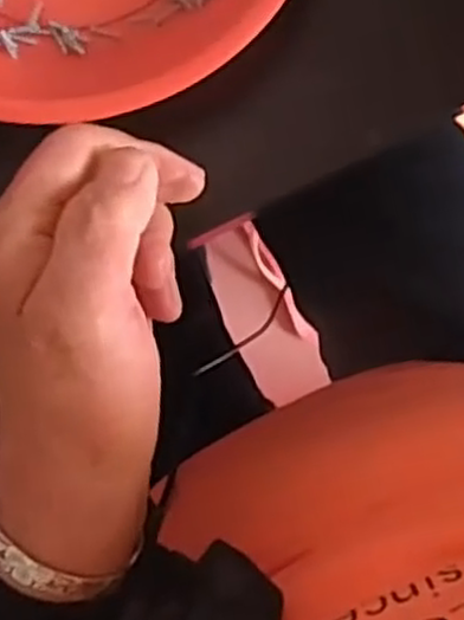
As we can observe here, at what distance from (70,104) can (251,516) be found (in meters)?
0.176

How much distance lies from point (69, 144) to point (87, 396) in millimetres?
75

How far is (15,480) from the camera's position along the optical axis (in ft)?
0.835

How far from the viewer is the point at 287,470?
374mm

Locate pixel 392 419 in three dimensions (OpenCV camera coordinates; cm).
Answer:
(7.2, 4.8, 38.2)

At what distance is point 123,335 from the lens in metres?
0.231

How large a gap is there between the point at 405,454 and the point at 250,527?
0.236 ft

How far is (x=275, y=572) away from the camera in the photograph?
30.3 cm

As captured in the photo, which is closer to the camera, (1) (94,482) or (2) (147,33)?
(1) (94,482)

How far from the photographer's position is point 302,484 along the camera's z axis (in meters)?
0.361

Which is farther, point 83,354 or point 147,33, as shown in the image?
point 147,33

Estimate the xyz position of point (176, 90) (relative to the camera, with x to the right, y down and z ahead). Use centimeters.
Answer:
(-2.0, -7.8, 29.7)

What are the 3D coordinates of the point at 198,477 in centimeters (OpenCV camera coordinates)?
(-1.5, 7.6, 39.9)

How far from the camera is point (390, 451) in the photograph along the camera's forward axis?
1.192ft

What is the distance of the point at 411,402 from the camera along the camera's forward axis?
15.24 inches

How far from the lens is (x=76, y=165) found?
0.812ft

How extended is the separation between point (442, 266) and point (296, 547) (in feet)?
0.528

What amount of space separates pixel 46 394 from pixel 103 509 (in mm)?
37

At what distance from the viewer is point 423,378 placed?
402mm
